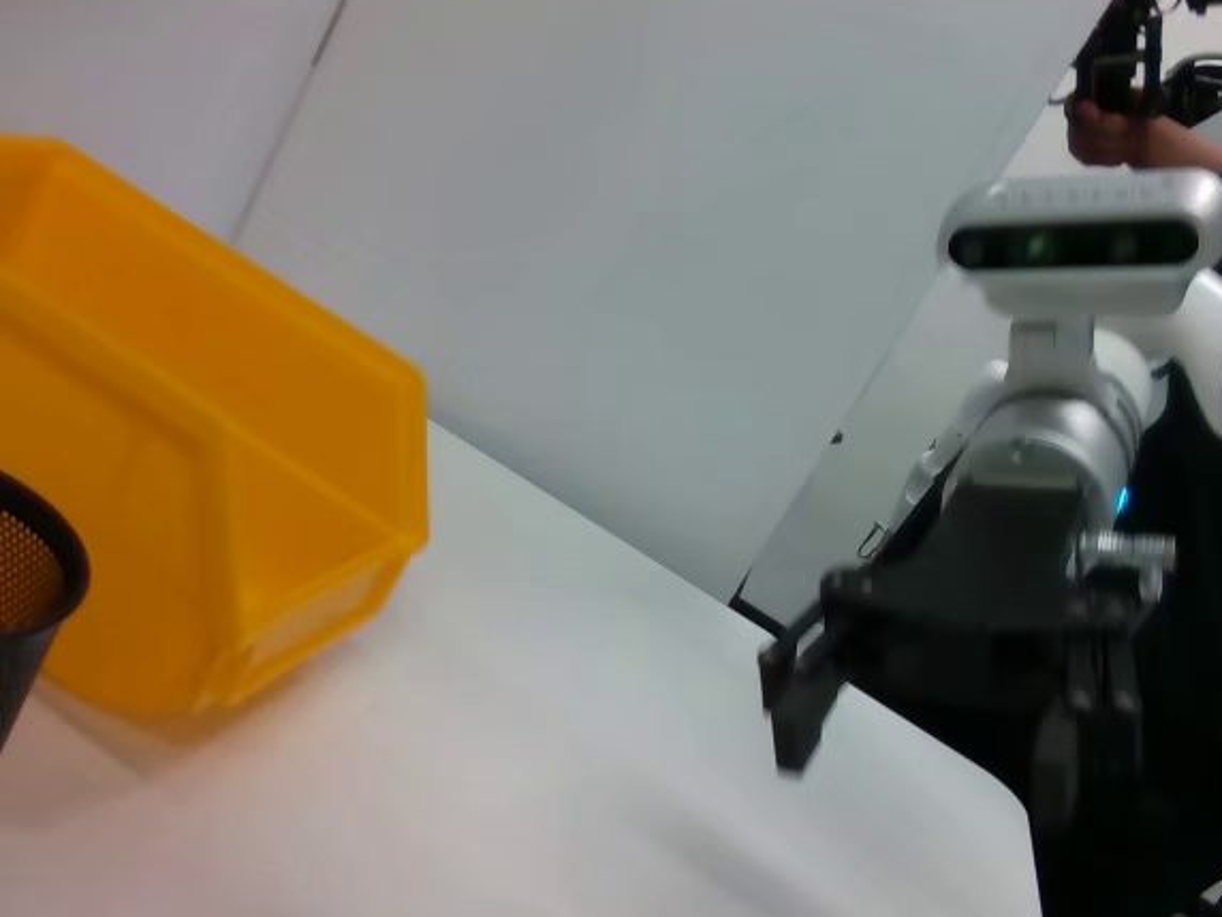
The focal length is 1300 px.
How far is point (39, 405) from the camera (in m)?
0.40
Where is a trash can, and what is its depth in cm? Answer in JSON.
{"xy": [195, 503], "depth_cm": 39.2}
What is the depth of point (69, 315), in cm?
39.1
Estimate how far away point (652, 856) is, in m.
0.52
